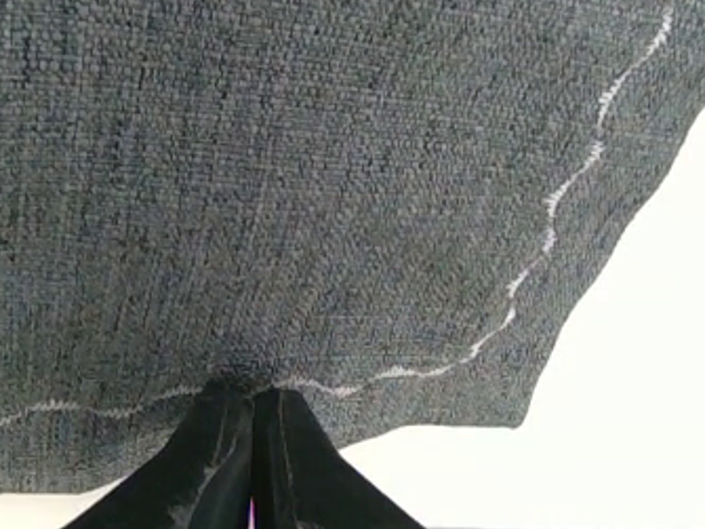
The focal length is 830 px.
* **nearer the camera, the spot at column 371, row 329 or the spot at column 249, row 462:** spot at column 249, row 462
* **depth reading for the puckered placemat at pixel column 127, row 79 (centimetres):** 10.1
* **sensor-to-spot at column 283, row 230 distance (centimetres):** 12.8
